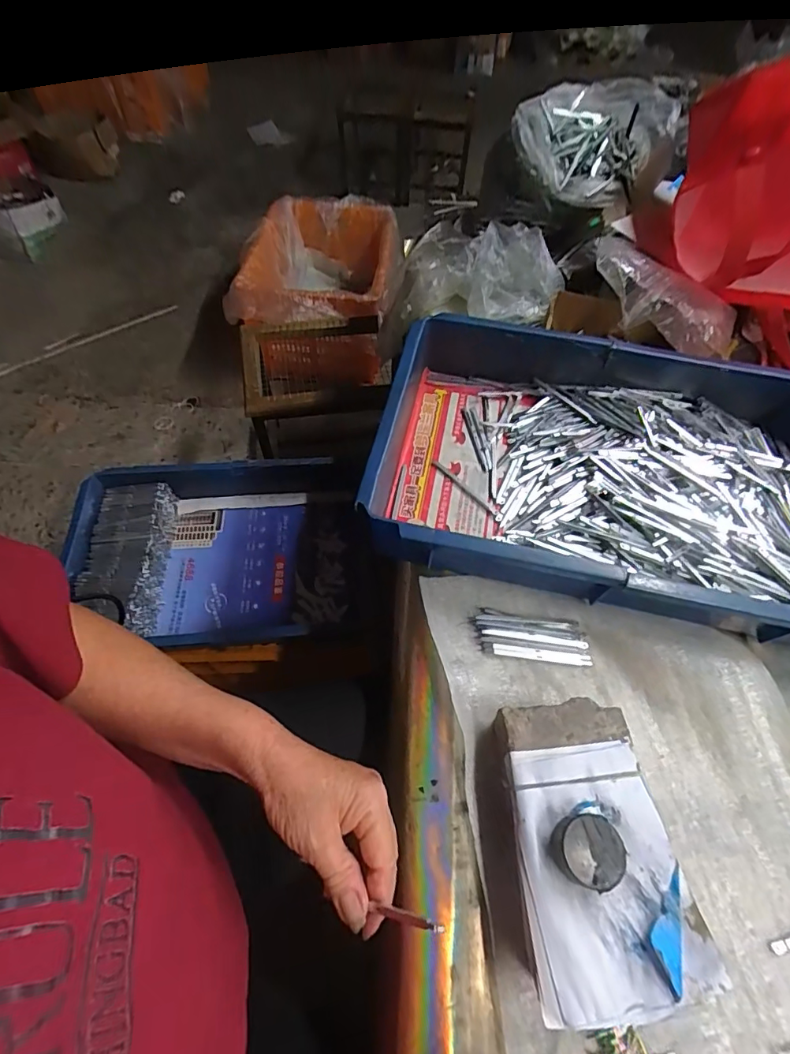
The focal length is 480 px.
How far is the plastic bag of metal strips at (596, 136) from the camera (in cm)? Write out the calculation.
Opposite edges: (511, 121), (681, 120)
Actual size ≈ 21.8 cm
Size in the image = √((681 − 511)² + (121 − 120)²) = 170 px
Distance = focal length × actual size / size in the image = 480 × 21.8 / 170 = 61.6 cm
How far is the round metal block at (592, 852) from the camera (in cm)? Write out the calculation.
Opposite edges: (587, 811), (587, 889)
Actual size ≈ 4.8 cm
Size in the image = 889 − 811 = 78 px
Distance = focal length × actual size / size in the image = 480 × 4.8 / 78 = 29.5 cm
